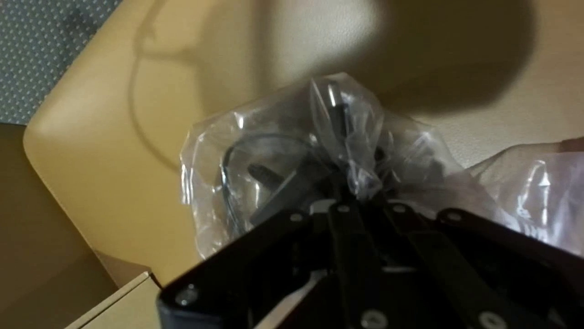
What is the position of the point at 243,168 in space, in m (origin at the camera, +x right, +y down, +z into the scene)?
(-0.029, 0.002, 0.195)

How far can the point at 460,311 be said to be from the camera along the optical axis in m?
0.073

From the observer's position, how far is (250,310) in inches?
3.68

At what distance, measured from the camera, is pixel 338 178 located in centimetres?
16.5

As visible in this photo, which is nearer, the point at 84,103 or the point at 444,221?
the point at 444,221

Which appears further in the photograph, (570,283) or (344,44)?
(344,44)

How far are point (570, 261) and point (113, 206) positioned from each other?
1.104 feet

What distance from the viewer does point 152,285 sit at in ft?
0.936

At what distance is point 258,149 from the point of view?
0.193m

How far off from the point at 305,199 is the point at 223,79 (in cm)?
15.7

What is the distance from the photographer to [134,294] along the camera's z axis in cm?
27.0

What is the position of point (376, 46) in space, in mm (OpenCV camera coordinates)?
(59, -86, 242)

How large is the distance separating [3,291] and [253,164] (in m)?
0.246

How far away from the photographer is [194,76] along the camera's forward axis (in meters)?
0.291

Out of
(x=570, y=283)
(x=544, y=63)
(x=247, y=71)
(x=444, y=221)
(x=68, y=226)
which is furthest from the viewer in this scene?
(x=68, y=226)

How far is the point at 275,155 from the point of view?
0.620ft

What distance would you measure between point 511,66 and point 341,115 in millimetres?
129
